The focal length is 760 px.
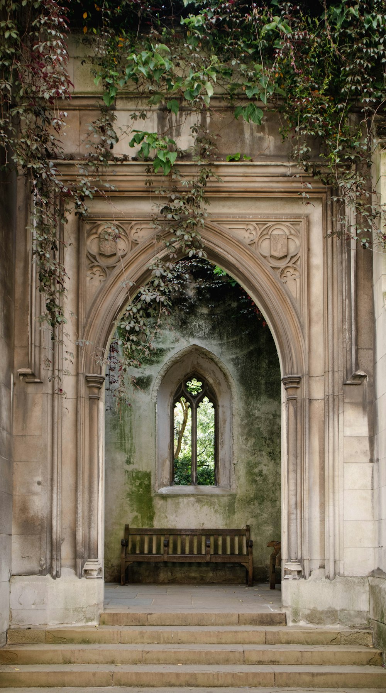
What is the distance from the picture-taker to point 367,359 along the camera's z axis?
287 inches

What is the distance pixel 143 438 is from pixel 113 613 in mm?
3871

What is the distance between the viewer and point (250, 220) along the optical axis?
7.67 m

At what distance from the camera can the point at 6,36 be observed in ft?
21.3

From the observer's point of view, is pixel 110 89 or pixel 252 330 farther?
pixel 252 330

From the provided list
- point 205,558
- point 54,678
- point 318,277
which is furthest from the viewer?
point 205,558

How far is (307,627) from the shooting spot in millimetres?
6984

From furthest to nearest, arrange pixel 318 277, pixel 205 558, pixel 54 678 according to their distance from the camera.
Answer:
pixel 205 558 → pixel 318 277 → pixel 54 678

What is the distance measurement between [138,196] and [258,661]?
4.51m

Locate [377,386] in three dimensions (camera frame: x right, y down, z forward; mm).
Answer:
(1745, 377, 7148)

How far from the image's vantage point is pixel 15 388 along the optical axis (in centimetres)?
723

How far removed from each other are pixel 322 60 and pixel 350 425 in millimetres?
3516

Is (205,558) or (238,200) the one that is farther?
(205,558)

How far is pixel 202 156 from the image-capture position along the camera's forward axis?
748cm

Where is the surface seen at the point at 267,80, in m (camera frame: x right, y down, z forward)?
(0.69, -2.48, 7.04)

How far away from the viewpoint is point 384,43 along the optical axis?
7.09 m

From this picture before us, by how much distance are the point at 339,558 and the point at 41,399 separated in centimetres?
319

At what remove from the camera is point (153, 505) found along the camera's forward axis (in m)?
10.7

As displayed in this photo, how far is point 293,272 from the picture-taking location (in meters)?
7.60

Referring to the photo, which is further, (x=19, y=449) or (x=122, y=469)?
(x=122, y=469)

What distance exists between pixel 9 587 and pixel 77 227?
351cm

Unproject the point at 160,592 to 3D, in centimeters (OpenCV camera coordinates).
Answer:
(-39, 294, 905)

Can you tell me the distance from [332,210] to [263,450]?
14.2ft
